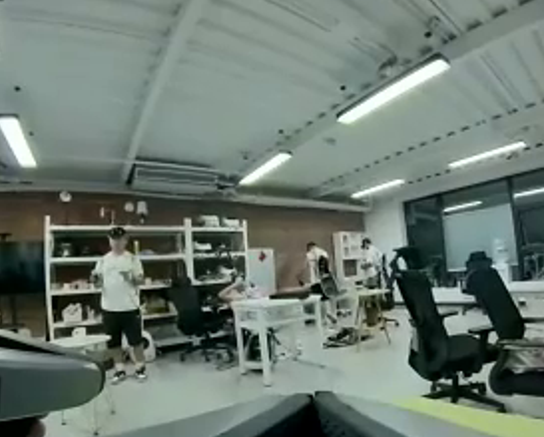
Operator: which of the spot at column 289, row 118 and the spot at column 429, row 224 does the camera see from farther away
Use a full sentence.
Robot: Of the spot at column 289, row 118 and the spot at column 429, row 224, the one sitting further away is the spot at column 429, row 224.
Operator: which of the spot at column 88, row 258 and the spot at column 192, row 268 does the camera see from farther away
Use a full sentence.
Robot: Of the spot at column 88, row 258 and the spot at column 192, row 268, the one sitting further away is the spot at column 192, row 268.
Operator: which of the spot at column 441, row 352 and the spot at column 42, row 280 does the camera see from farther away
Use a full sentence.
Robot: Of the spot at column 441, row 352 and the spot at column 42, row 280, the one sitting further away is the spot at column 42, row 280.
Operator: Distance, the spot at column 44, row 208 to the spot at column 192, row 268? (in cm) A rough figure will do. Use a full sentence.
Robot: The spot at column 44, row 208 and the spot at column 192, row 268 are 239 cm apart.
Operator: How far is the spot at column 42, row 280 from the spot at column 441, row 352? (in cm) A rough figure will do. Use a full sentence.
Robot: The 3D distance between the spot at column 42, row 280 and the spot at column 441, row 352 comes to 477 cm.
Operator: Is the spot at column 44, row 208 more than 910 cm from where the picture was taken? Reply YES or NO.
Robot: NO
